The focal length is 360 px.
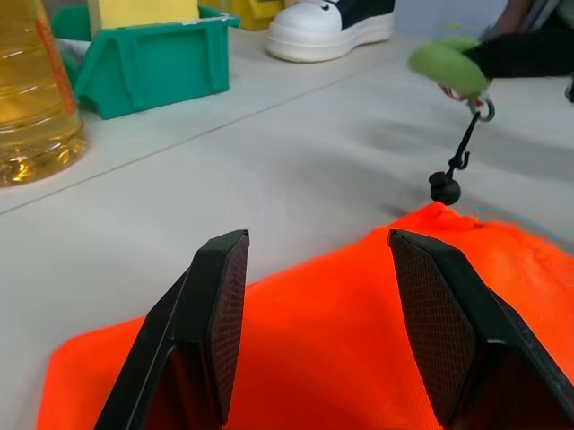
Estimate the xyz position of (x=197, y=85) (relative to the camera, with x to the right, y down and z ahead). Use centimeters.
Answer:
(-9.2, -14.1, 37.1)

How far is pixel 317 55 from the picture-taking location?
1.596 ft

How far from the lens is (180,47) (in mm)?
334

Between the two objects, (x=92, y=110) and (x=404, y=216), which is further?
(x=92, y=110)

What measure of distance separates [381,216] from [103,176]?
0.204 m

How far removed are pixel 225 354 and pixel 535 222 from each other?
0.810 ft

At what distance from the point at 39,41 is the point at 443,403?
29.2 cm

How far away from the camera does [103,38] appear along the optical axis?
28.7cm

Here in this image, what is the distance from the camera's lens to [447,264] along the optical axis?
0.073 metres

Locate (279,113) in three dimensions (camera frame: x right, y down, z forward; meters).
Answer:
(-0.006, -0.108, 0.361)

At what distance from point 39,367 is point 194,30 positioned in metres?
0.308

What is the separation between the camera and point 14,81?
22.1 cm

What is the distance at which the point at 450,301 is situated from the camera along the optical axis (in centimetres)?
6.6

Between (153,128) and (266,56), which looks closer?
(153,128)

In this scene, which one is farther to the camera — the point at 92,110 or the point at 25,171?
the point at 92,110

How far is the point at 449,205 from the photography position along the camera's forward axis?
0.243m

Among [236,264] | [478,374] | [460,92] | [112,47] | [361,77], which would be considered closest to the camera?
[478,374]

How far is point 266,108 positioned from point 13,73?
215 mm

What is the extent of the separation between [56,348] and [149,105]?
267 mm

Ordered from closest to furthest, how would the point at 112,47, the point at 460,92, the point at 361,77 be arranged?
the point at 460,92, the point at 112,47, the point at 361,77

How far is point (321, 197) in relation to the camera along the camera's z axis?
0.249 m

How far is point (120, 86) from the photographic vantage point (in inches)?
12.64

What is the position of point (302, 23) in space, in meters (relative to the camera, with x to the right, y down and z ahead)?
(0.024, -0.261, 0.466)
